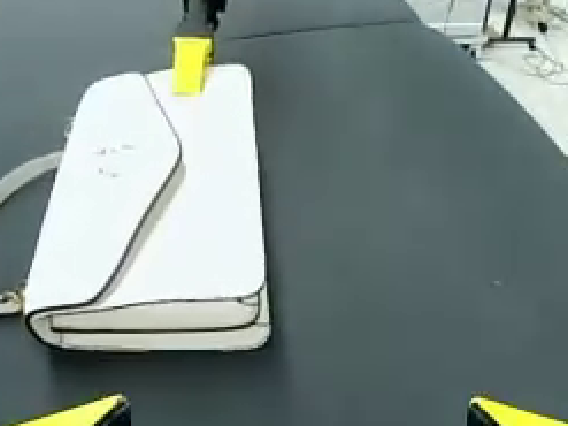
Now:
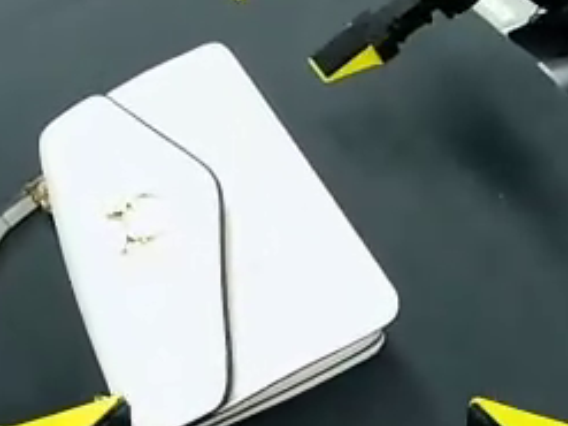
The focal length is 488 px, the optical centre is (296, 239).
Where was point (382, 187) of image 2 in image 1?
[383, 251]
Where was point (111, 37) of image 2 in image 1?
hidden
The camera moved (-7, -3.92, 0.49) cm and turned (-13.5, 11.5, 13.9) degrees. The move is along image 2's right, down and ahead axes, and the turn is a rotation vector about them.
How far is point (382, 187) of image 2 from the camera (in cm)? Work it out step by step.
In image 1: (383, 251)
Lens distortion: small
With the camera's turn undone = (383, 251) rotated by (13.5, -11.5, -13.9) degrees = (272, 126)
Parallax in x = 272 − 382 = -110 px
Pixels from centre = 272 − 296 = -24 px
Depth = (focal length × move right − pixels from centre × move ahead) / parallax = (488 × (-7) − (-24) × 0.49) / (-110) = (-3416 − (-11.76)) / (-110) = -3404.24 / (-110) = 30.9 cm
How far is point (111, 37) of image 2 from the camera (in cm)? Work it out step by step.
In image 1: hidden, so can't triangulate
Estimated depth ≈ 37.9 cm
